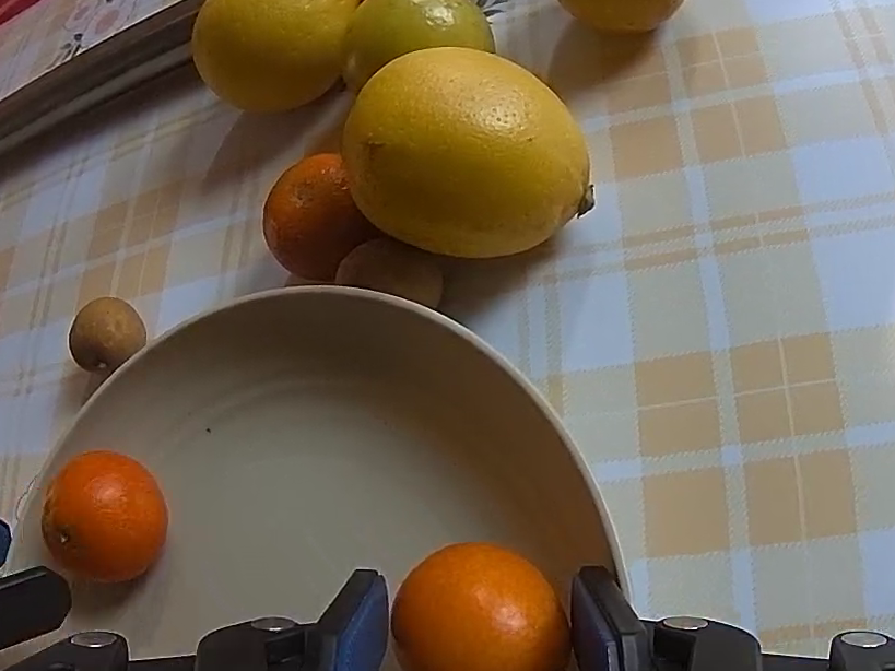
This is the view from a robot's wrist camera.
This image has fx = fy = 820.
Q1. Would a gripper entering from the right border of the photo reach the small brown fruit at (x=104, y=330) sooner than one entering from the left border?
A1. no

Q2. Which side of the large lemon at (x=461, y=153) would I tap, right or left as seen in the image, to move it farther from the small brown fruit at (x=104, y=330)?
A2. left

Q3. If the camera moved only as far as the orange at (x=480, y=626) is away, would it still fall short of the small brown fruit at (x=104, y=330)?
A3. yes

